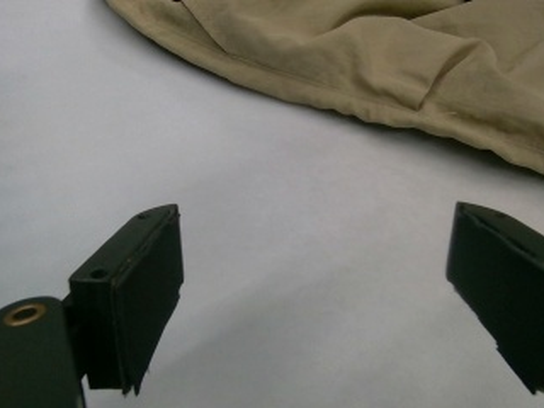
1. Between the spot at pixel [51, 131] and the spot at pixel [175, 356], which is further from where the shot was taken?
The spot at pixel [51, 131], by depth.
2. How far is the spot at pixel [247, 221] from the spot at pixel [175, 356]?
The distance is about 5.7cm.
3. which is nearer, the spot at pixel [272, 260] or the spot at pixel [410, 38]
The spot at pixel [272, 260] is the nearer one.
